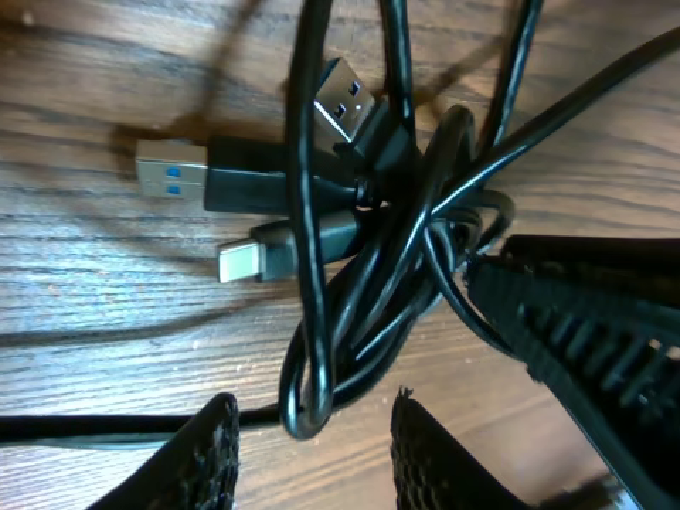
Operator: Tell me if the small connector seen at (170,160) is further right than the fingers. (yes/no)
Robot: no
Operator: From this vantage point, how far off is the small connector seen at (170,160)?
Robot: about 8.9 centimetres
Operator: Looking at the wrist feed, should the fingers be moved up or down to point at the small connector seen at (170,160)?
Robot: up
